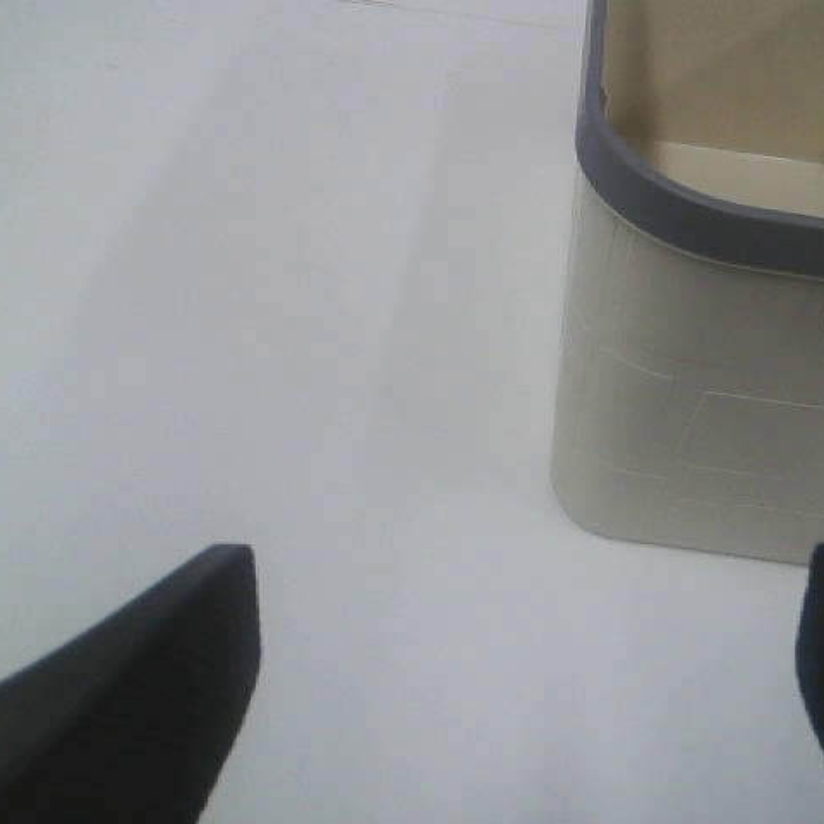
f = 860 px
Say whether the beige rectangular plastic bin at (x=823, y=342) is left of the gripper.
No.
